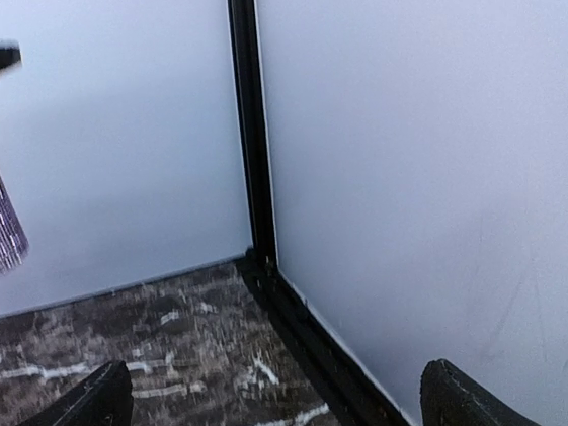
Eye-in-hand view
So how far away from us is the black corner post at <249, 117> in this picture, in m? A rough figure will do. Reply in plain English.

0.48 m from the camera.

Need depth of pixel <183, 189> from the camera. I need it in m. A rough figure will do. Reply in plain English.

Around 0.50 m.

Does the camera see pixel <267, 150> from a shorter distance than pixel <56, 129>? Write 1 for yes and 0 for no.

0

Which is closest to the camera between pixel <41, 395> and pixel <204, 3>? Reply in plain English.

The nearer one is pixel <41, 395>.

Say the depth of pixel <394, 47>. I need it in m. A rough figure will do. Reply in plain English.

Looks like 0.22 m.

Estimate the true distance between the black corner post at <249, 117> and pixel <56, 129>. I need it in m. A rough figure will do. Reply in plain English.

That's roughly 0.27 m.

0.8 m: is pixel <22, 72> farther than that from the camera? Write 1 for yes and 0 for no.

0

